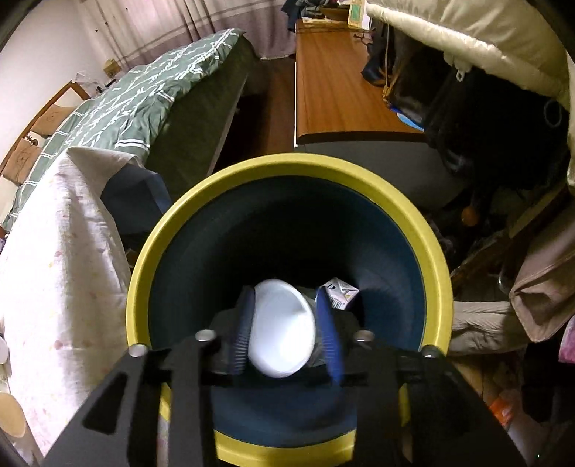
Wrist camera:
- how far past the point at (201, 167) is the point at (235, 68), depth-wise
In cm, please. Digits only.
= 30.0
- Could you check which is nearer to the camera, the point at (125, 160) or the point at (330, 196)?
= point at (330, 196)
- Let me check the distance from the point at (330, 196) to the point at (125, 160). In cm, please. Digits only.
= 33.6
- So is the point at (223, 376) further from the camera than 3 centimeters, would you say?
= yep
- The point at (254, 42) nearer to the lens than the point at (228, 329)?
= nope
